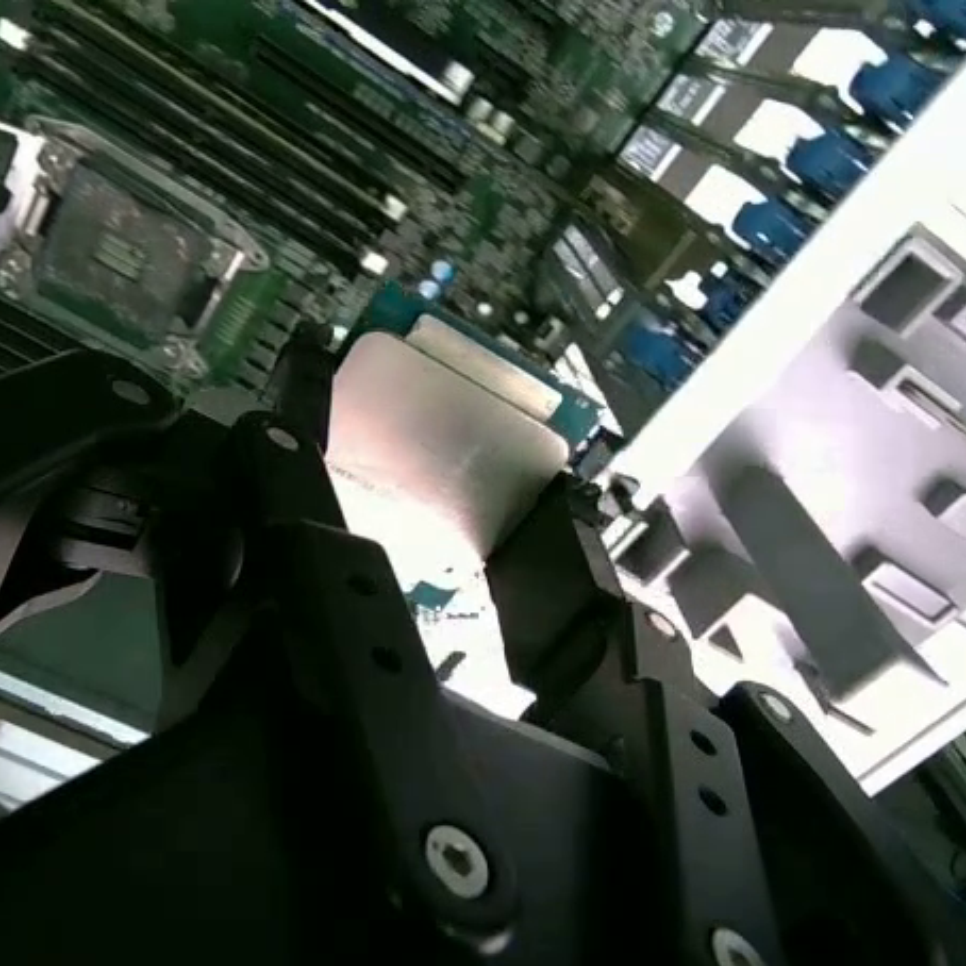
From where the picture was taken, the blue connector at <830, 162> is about 206 millimeters away.
